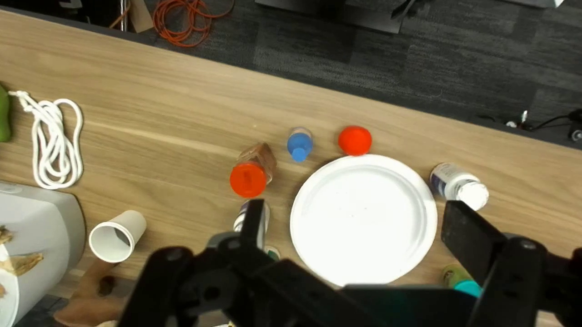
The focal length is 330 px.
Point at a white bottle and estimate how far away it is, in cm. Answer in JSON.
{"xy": [455, 184], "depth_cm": 43.1}
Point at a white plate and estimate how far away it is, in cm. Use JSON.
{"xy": [364, 209], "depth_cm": 51.4}
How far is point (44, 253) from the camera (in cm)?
47.1
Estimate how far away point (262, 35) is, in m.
1.538
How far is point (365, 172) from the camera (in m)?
0.497
